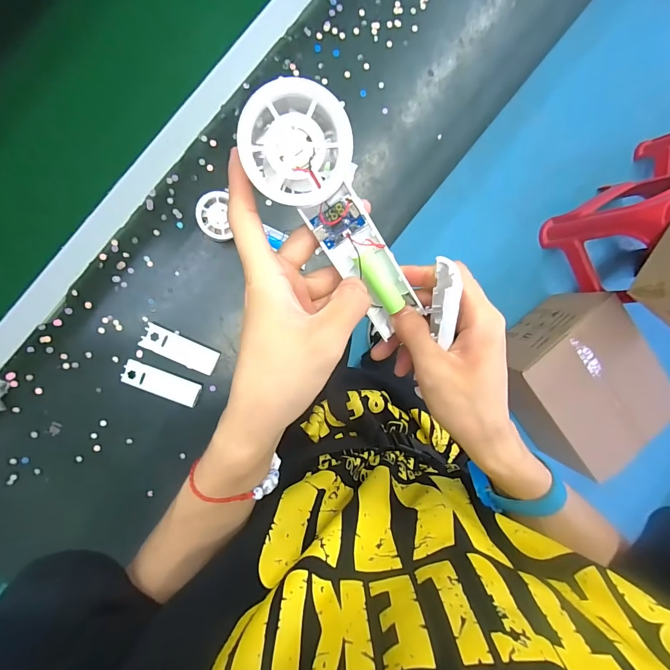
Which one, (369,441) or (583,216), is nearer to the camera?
(369,441)

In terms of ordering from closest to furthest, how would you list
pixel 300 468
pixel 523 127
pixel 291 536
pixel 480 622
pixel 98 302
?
pixel 480 622 → pixel 291 536 → pixel 300 468 → pixel 98 302 → pixel 523 127

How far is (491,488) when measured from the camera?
281 mm

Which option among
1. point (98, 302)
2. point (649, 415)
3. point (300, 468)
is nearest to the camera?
point (300, 468)

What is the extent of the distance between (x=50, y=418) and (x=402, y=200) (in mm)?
580

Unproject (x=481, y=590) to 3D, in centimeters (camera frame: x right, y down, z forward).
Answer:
(7.6, 13.2, 19.1)

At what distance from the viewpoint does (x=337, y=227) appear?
9.08 inches

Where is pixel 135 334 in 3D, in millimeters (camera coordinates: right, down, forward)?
(-276, -1, 508)

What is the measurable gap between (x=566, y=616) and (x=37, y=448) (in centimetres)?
60.2

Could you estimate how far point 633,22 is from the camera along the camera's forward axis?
129.3 centimetres

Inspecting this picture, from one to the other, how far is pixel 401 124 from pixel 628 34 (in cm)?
143.5

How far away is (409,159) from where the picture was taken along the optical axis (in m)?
0.544

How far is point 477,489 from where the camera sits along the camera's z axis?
290mm

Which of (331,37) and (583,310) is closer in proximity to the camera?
(331,37)

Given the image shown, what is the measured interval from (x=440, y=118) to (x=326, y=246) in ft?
1.453

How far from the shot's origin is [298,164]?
8.02 inches

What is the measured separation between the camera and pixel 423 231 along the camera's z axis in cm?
139.2

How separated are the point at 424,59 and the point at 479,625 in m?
0.653

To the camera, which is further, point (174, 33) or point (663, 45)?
point (663, 45)

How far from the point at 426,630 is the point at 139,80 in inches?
27.74

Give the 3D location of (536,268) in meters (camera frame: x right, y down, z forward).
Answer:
(0.750, -0.249, 1.370)

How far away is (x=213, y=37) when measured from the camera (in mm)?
565

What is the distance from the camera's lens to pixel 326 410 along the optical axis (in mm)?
420
